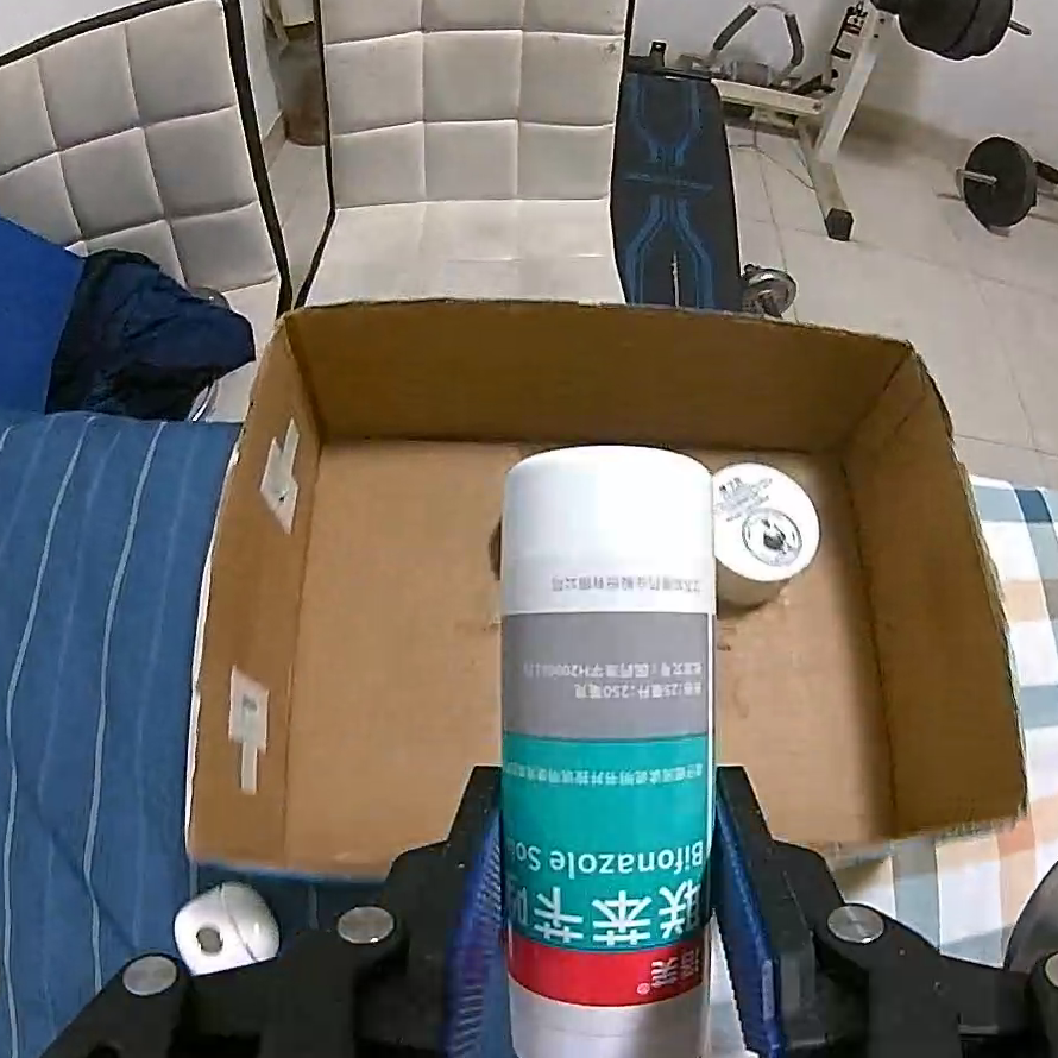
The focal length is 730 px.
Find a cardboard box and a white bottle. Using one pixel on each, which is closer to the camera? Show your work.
Cardboard box: pixel (350, 616), depth ≈ 36.8 cm
White bottle: pixel (608, 556), depth ≈ 9.6 cm
Depths: 9.6 < 36.8
Answer: white bottle
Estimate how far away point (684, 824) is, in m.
0.098
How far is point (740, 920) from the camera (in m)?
0.087
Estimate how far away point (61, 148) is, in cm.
56.3
